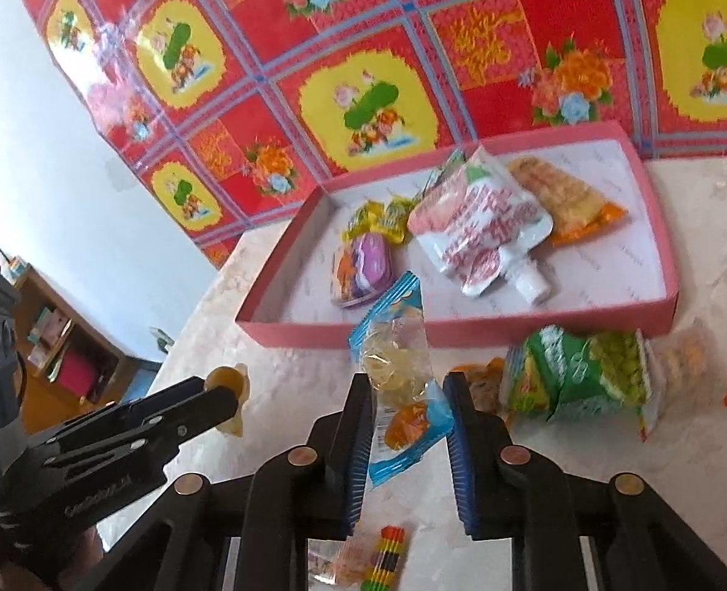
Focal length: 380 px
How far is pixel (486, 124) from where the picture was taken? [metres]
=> 0.261 metres
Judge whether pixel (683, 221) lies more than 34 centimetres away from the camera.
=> no
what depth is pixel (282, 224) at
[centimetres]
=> 41.9 centimetres
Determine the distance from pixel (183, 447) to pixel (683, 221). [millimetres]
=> 393 millimetres
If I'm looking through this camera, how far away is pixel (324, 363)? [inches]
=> 9.7 inches
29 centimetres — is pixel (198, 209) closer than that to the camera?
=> no
